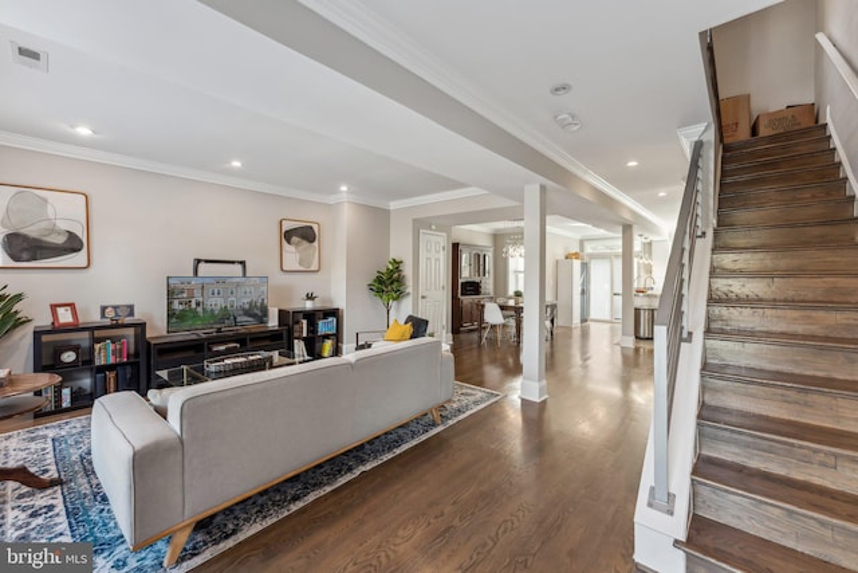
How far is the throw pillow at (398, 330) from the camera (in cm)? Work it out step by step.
Edge pixels: (386, 330), (412, 330)
Physical size ~ 29.6 cm
Apparent size = 412 - 386 = 26 px
Focal length ~ 360 px
Distance from the camera = focal length * physical size / apparent size = 360 * 29.6 / 26 = 409.8 cm
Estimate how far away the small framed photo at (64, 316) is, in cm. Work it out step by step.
Edge pixels: (51, 315), (78, 315)
Physical size ~ 26.8 cm
Apparent size = 78 - 51 = 27 px
Distance from the camera = focal length * physical size / apparent size = 360 * 26.8 / 27 = 357.3 cm
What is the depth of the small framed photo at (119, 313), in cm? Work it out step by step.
Edge pixels: (100, 313), (135, 312)
Physical size ~ 38.3 cm
Apparent size = sqrt((135 - 100)**2 + (313 - 312)**2) = 35 px
Distance from the camera = focal length * physical size / apparent size = 360 * 38.3 / 35 = 393.9 cm
